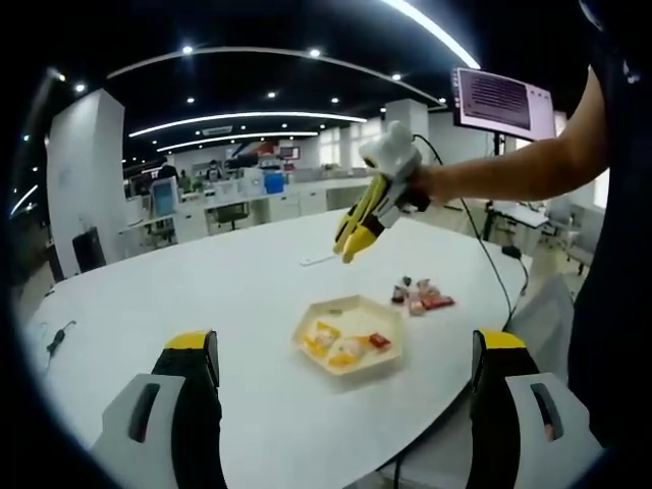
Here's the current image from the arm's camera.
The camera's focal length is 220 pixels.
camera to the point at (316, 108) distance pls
496.1 cm
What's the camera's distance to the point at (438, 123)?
420.1 cm
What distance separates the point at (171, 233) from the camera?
266.7 cm
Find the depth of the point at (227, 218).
304.7 cm
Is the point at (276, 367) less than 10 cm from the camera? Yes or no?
no
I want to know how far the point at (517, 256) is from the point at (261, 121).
669.1 cm
